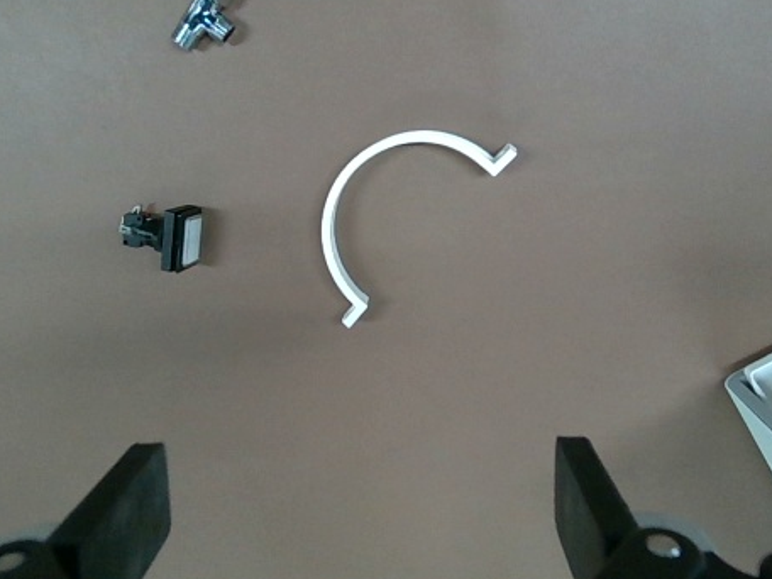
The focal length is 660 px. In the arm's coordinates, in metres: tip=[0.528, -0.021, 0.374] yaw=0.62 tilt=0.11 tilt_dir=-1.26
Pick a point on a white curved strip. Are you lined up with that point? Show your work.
White curved strip: at (493, 165)
Spot straight below the gripper: (409, 192)
Gap right in the picture ≈ 0.066 m
Gap up in the picture ≈ 0.024 m
Picture right, in the arm's axes = (cos(yaw), sin(yaw)) = (cos(0.62), sin(0.62)) = (0.814, 0.581)
Picture up, in the arm's axes = (-sin(yaw), cos(yaw)) = (-0.581, 0.814)
Move = gap right × picture right + gap up × picture up = 0.066 × (0.814, 0.581) + 0.024 × (-0.581, 0.814) = (0.040, 0.058) m
Target = tip + move = (0.528, -0.021) + (0.040, 0.058) = (0.568, 0.037) m
Distance to move = √(0.040² + 0.058²) = 0.070 m
Lined up (within 0.02 m)? 0.070 ≥ 0.02, so no
